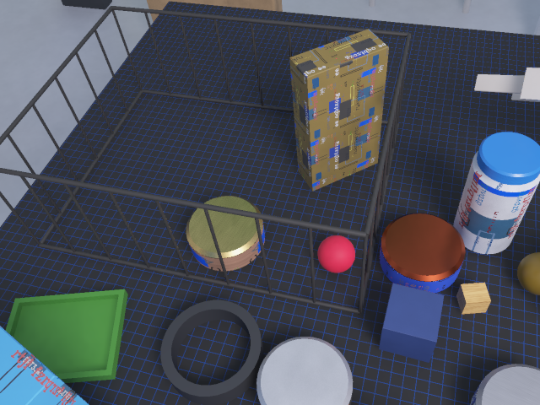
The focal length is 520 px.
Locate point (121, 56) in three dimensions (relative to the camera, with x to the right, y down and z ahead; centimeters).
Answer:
(-59.7, -58.5, 211.8)

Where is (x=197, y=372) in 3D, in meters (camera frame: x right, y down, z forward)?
(-0.070, 0.165, 0.508)

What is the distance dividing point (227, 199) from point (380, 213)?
0.577 ft

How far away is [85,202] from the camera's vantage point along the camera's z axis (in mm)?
659

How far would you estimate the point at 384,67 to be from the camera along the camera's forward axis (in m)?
0.539

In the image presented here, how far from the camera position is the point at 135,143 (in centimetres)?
71.9

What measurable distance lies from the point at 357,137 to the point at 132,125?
12.90 inches

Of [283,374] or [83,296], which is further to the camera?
[83,296]

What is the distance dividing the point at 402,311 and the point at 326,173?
20.6 cm

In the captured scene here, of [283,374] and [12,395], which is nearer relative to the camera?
[12,395]

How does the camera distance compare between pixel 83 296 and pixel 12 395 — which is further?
pixel 83 296

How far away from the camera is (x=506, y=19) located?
2.044m

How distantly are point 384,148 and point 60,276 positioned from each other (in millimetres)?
383

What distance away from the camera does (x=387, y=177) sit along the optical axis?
2.072 feet

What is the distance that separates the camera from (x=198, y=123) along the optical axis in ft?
2.401

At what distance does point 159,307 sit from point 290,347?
0.158 metres

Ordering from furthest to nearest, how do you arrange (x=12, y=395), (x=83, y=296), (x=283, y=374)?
(x=83, y=296), (x=283, y=374), (x=12, y=395)

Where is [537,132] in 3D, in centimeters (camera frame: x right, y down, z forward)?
(34.5, -9.1, 66.2)

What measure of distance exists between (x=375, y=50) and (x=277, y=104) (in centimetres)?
24.3

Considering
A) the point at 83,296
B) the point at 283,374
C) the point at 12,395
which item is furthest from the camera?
the point at 83,296

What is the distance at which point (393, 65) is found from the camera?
77.3cm

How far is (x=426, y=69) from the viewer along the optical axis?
0.760 metres

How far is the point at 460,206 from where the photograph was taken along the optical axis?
0.544 meters
